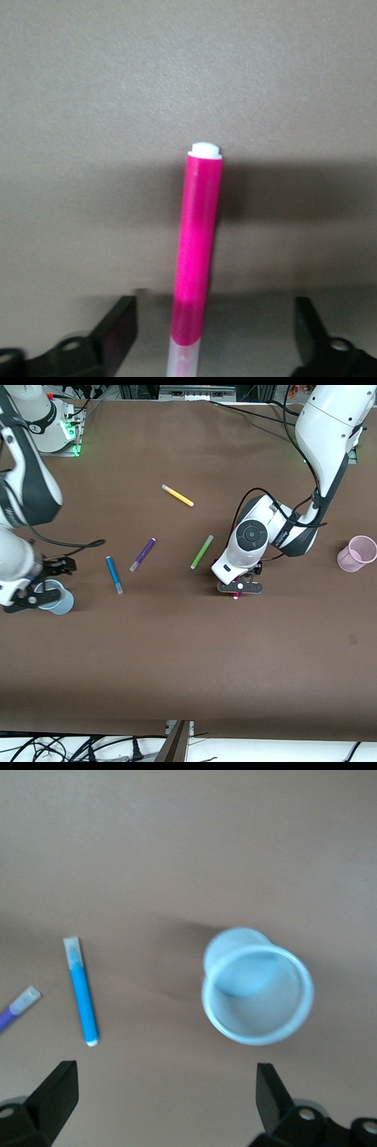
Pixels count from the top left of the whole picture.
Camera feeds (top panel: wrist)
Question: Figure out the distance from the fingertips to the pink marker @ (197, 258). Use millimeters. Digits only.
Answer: 42

